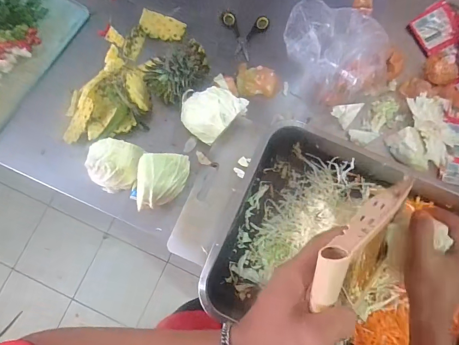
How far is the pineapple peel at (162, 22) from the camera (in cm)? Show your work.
Edges: (139, 19), (184, 34)
Actual size: about 9.7 cm
Size in pixels = sqrt((184 - 139)^2 + (34 - 19)^2) = 47 px
Focal length: about 320 px
Distance from the camera = focal length * actual size / size in pixels = 320 * 9.7 / 47 = 66.0 cm
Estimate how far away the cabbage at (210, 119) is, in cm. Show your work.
Edges: (187, 130), (228, 90)
Actual size: about 10.6 cm
Size in pixels = sqrt((228 - 187)^2 + (130 - 90)^2) = 57 px
Distance from the camera = focal length * actual size / size in pixels = 320 * 10.6 / 57 = 59.5 cm
